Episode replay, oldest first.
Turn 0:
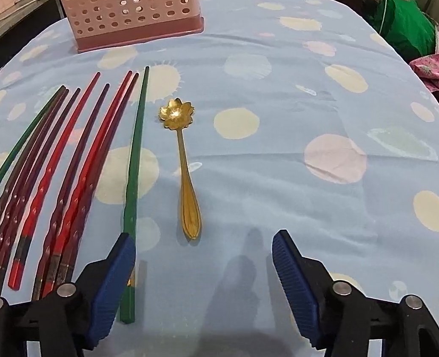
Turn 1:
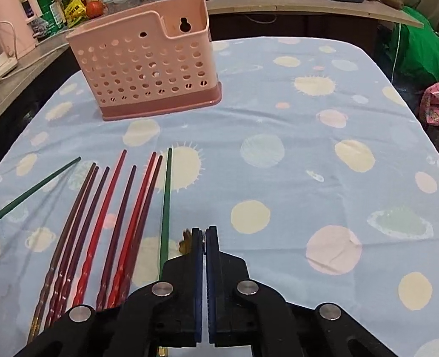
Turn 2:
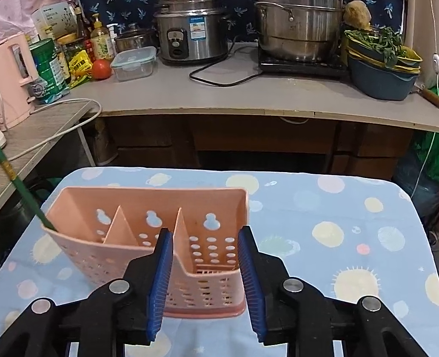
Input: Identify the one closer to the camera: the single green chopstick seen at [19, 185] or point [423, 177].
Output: the single green chopstick seen at [19, 185]
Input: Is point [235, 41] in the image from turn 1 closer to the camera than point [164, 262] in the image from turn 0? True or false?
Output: false
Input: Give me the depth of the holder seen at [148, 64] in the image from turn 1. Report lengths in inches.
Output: 11.9 in
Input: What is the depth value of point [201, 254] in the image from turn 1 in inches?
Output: 4.1 in
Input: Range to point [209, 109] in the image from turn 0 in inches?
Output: 8.4 in
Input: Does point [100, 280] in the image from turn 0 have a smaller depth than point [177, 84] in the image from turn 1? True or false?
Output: true
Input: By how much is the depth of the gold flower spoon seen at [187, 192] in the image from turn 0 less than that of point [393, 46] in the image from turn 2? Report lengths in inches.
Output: 13.4 in
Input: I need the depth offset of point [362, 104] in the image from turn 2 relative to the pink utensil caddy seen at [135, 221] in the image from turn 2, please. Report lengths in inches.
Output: 13.1 in
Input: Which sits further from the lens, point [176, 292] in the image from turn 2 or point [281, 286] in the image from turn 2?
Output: point [176, 292] in the image from turn 2
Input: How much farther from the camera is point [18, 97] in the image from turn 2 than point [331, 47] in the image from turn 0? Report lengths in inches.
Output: 11.1 in
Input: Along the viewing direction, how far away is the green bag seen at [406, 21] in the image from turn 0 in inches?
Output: 25.5 in
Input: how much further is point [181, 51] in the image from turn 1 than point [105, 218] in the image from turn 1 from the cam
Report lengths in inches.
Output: 1.6 in
